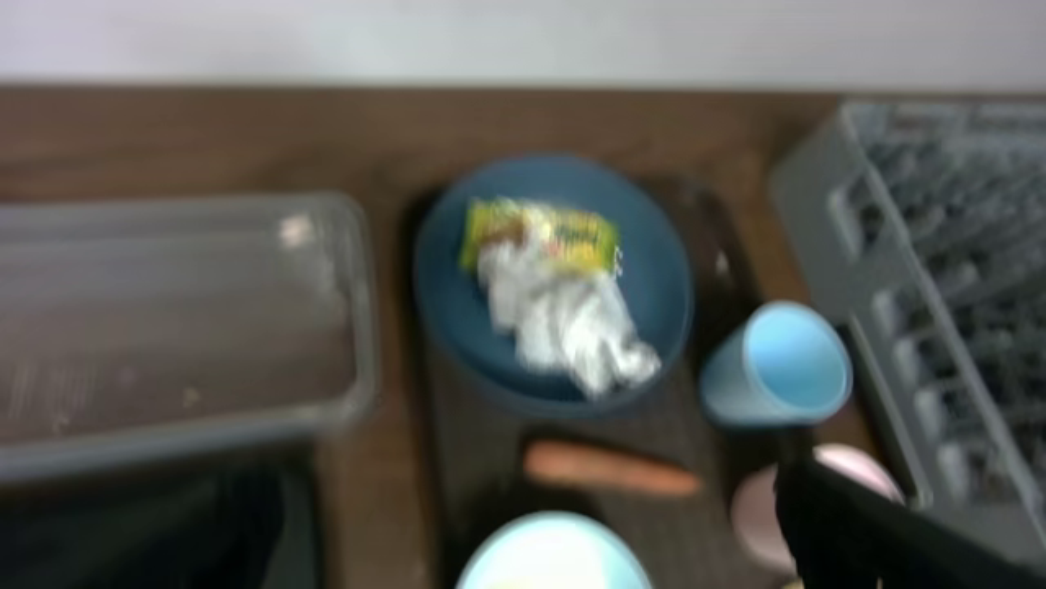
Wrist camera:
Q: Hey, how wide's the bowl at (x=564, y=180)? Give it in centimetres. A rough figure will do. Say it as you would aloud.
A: Twenty centimetres.
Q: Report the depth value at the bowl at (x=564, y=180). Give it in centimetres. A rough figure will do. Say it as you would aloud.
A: Forty-three centimetres.
